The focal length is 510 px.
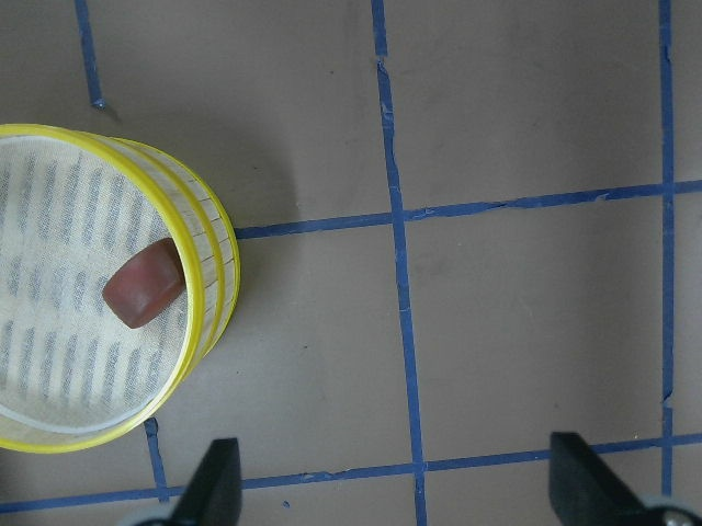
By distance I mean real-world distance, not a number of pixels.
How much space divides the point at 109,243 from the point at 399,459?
0.32 m

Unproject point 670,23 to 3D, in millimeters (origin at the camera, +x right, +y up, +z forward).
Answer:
(262, 199, 416)

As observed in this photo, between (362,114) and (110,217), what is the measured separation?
21.4 centimetres

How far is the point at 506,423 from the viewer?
0.48 m

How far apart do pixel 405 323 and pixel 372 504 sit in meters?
0.18

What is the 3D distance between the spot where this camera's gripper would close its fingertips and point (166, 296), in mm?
243

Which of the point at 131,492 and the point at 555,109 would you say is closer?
the point at 555,109

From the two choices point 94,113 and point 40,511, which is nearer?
point 94,113

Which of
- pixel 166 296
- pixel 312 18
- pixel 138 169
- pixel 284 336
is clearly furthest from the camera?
pixel 284 336

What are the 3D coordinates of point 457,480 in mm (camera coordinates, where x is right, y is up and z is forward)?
(101, -206, 486)

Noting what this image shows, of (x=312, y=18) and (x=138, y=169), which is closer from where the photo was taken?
(x=138, y=169)

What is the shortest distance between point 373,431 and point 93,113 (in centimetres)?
37.3

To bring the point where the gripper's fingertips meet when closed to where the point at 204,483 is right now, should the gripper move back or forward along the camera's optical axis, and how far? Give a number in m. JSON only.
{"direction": "back", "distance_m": 0.041}

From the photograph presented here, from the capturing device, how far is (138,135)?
43.1 centimetres

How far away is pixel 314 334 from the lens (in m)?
0.46

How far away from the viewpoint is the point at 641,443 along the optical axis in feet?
1.57

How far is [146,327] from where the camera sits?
0.37 metres

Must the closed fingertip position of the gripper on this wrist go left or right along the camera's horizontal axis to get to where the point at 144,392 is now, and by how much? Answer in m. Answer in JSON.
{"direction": "left", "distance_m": 0.160}

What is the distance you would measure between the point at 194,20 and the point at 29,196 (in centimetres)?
19.0

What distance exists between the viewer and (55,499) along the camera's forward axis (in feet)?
1.59

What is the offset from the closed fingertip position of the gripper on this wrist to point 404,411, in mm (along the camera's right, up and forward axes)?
(36, -79, 313)

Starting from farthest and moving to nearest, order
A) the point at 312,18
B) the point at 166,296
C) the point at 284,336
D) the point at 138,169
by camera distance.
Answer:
the point at 284,336 → the point at 312,18 → the point at 166,296 → the point at 138,169

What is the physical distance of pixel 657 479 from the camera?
19.15 inches

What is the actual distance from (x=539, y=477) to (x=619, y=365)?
0.428 feet

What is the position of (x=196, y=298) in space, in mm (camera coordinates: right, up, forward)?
(-101, -22, 332)

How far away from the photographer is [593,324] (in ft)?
1.50

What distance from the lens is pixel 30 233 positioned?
37.3 cm
